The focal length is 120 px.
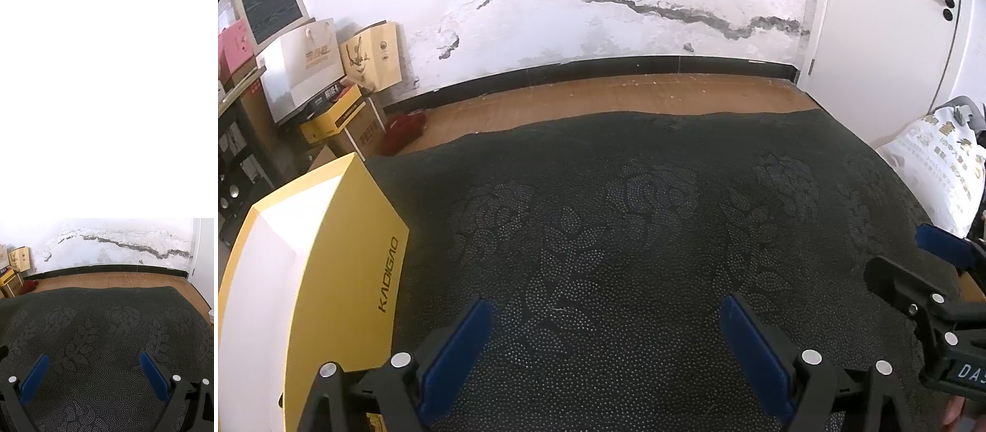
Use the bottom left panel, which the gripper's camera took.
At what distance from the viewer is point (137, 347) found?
22.7 centimetres

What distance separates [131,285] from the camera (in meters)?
1.191

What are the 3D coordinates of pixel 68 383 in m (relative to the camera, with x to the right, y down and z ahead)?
(-0.066, 0.104, 0.181)

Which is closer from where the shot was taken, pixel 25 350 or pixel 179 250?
pixel 25 350

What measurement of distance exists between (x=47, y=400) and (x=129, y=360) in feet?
0.555

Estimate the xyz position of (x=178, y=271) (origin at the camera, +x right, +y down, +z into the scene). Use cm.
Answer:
(105.6, -75.3, 132.5)

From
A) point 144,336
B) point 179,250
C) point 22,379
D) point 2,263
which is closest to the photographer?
point 22,379

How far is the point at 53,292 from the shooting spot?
1.205 feet

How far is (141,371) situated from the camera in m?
0.194

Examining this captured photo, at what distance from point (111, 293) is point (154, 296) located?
0.137 metres

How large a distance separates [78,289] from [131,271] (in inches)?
49.55

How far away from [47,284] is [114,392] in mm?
1520

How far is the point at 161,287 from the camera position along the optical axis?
376 mm

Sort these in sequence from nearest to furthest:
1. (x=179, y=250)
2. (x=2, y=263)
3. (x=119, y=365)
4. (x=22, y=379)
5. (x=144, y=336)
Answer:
(x=22, y=379)
(x=119, y=365)
(x=144, y=336)
(x=2, y=263)
(x=179, y=250)

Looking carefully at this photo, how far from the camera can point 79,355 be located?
0.218 metres

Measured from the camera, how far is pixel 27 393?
57 mm

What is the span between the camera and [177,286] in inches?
47.62

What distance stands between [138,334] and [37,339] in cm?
23.2

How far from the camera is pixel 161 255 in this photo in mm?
1210

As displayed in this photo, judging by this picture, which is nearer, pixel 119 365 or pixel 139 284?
pixel 119 365

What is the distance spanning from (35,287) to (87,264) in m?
0.750

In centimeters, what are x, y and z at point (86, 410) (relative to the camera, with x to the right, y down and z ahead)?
(-2.9, 13.9, 15.0)

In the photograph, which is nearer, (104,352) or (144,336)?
(104,352)
